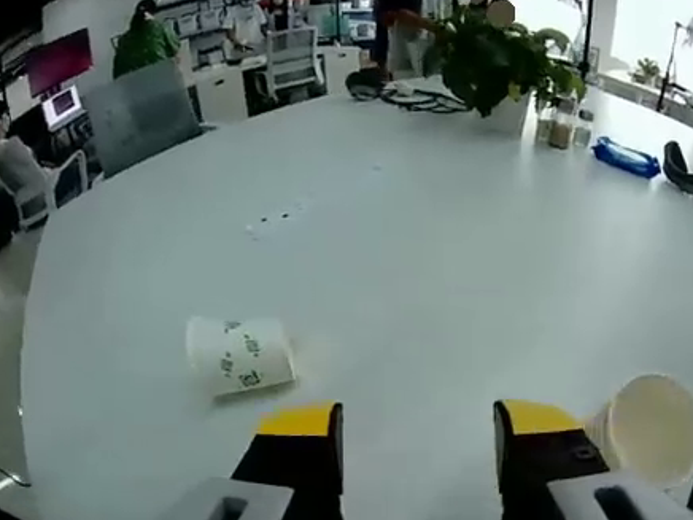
Question: Distance, the single paper cup located at [240, 353] to the leafy potted plant located at [499, 56]?
Answer: 26.3 inches

Question: Would the leafy potted plant located at [499, 56] be farther from the viewpoint than the single paper cup located at [240, 353]? (yes/no)
Answer: Yes

Question: Which is further into the scene, point [574, 139] or point [166, 65]?
Answer: Point [166, 65]

Question: Guess how far point [321, 2] is from the lens.
Answer: 120.8 inches

Question: Verify: point [278, 345] has smaller depth from the camera than point [305, 2]. (yes/no)
Answer: Yes

Question: From where this photo was taken, how far away is point [627, 34]?
Answer: 110.1 inches

Question: is point [189, 164] further away than 50 inches from cam
(yes/no)
Answer: No

